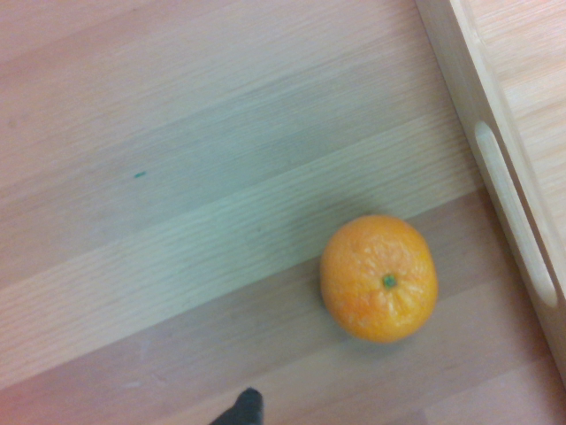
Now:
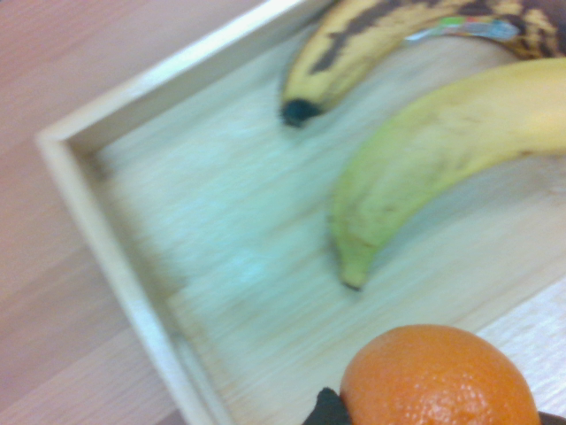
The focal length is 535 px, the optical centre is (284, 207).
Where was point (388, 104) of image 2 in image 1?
out of view
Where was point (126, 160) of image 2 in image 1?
out of view
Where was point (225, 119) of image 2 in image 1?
out of view
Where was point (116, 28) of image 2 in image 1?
out of view
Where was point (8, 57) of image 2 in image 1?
out of view
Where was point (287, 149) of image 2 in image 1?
out of view
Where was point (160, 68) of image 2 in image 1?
out of view
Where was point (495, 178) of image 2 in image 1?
out of view
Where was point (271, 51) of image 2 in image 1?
out of view
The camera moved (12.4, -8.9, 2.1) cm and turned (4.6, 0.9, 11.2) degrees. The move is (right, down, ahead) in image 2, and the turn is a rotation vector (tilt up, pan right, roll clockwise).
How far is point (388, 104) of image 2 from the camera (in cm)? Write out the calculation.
Match in image 1: out of view, so can't triangulate
Estimated depth ≈ 26.5 cm
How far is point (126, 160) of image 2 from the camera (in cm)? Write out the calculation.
Match in image 1: out of view, so can't triangulate
Estimated depth ≈ 25.7 cm
